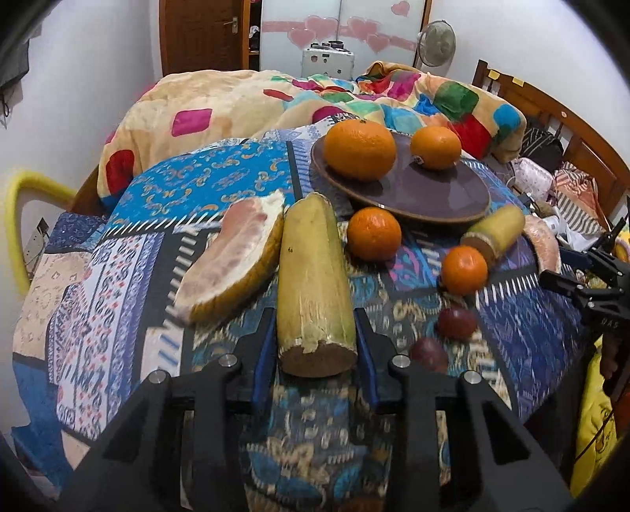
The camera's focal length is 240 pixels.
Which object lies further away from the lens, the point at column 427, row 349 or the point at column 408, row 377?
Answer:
The point at column 427, row 349
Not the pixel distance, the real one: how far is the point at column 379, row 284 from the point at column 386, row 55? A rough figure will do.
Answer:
~2.27 m
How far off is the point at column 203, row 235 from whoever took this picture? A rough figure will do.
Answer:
~0.17 m
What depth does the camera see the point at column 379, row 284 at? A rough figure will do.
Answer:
~0.15 m
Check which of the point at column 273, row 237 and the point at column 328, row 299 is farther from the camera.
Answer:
The point at column 273, row 237
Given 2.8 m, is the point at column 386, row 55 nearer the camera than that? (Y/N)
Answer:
Y
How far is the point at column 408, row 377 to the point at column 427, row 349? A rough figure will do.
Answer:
~0.05 m
